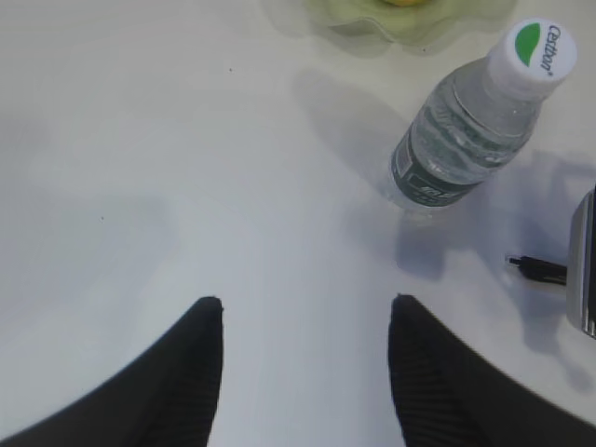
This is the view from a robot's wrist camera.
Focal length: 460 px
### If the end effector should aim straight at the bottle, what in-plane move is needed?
Translate 84 mm to the right and 29 mm up.

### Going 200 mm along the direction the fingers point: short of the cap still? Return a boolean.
False

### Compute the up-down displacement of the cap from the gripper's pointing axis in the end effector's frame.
The cap is 62 mm up.

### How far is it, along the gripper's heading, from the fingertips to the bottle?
Something like 129 mm.

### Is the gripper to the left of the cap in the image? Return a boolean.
True

